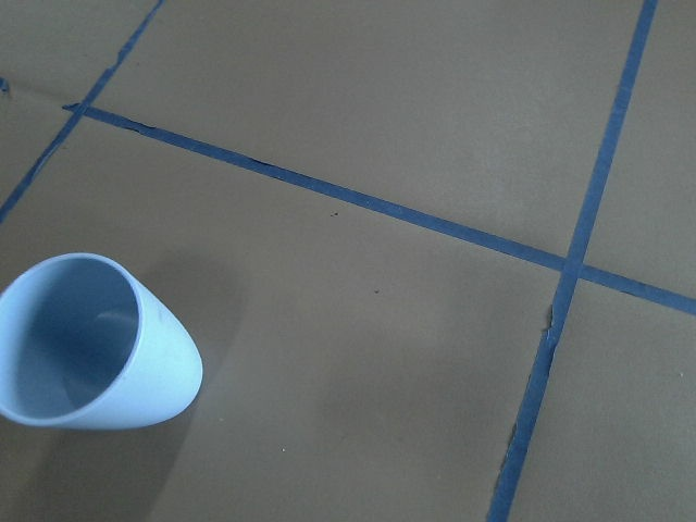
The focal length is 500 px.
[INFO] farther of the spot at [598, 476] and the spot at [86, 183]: the spot at [86, 183]
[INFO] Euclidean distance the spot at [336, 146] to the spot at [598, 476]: 268 millimetres
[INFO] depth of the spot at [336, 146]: 374 millimetres
